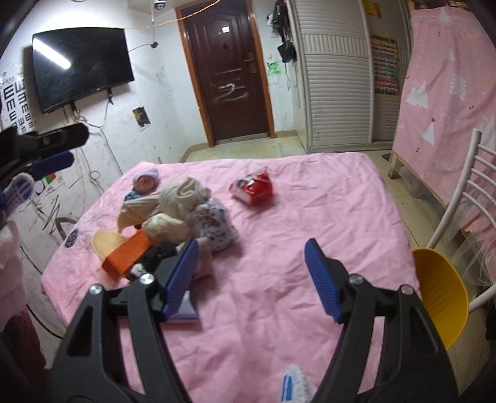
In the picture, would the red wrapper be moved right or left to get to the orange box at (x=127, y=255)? Left.
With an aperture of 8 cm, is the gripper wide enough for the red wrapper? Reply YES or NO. YES.
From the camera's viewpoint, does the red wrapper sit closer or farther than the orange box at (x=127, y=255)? Farther.
